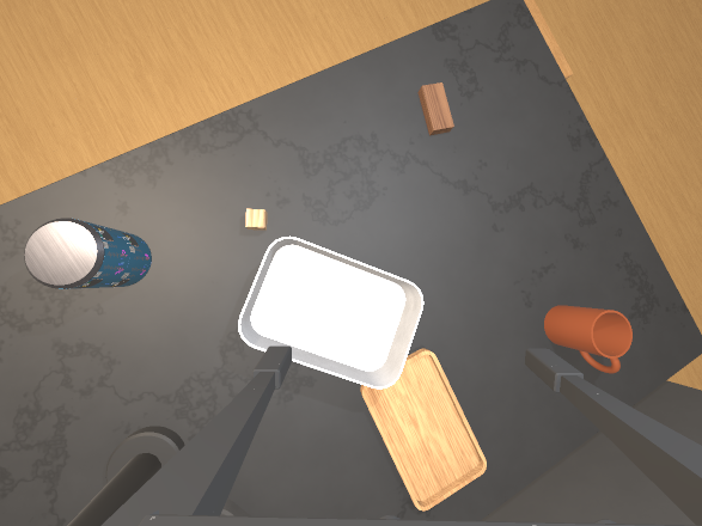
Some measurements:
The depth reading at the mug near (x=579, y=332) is 44.5 cm.
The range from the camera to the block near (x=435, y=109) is 48.6 cm.
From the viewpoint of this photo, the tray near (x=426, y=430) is 47.1 cm away.
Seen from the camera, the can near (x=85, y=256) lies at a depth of 32.2 cm.
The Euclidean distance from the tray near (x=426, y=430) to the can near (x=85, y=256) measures 49.0 cm.
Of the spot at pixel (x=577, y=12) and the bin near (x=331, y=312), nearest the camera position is the bin near (x=331, y=312).
